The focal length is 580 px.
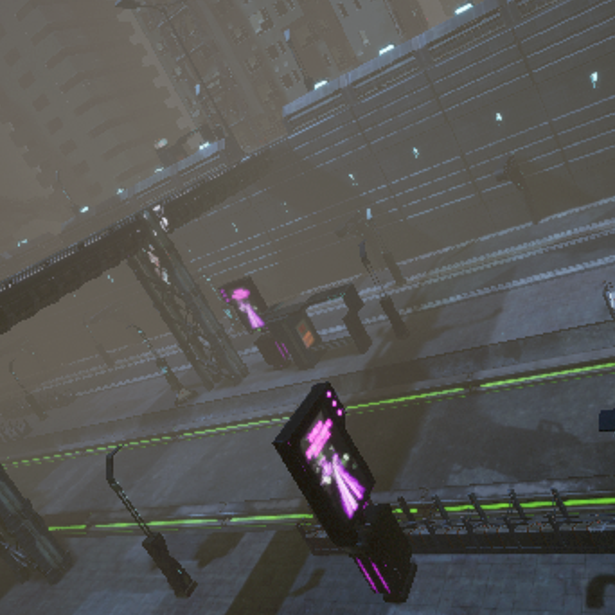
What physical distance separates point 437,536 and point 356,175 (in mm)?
29162

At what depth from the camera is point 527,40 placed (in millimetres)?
30834

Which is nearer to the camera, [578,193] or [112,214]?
[578,193]

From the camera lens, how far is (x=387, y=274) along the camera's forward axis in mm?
41953

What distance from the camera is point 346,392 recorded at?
30.7 metres

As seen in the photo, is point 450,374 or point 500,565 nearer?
point 500,565

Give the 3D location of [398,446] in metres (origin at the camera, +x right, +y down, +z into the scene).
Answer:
(3.95, 5.70, 24.74)

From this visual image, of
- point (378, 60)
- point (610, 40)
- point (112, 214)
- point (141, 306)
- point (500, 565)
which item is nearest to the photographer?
point (500, 565)

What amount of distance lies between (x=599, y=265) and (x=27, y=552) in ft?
94.7

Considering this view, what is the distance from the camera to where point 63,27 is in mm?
68658

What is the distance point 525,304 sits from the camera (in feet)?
89.0

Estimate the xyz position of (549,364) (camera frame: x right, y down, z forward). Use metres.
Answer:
(9.85, 2.23, 22.68)

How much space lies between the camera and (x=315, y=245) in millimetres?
45943

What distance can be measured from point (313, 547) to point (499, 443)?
753cm

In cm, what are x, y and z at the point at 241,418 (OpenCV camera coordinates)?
(-340, 590, 3368)

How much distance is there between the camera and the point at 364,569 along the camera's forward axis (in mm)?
16238

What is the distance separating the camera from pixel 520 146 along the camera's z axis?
113ft

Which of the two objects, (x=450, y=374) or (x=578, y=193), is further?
(x=578, y=193)

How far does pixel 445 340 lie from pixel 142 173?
177 feet

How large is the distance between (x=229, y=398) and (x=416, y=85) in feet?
75.2

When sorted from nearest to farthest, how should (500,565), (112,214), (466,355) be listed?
(500,565)
(466,355)
(112,214)

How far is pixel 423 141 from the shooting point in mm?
37354

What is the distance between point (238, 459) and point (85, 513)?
8715mm
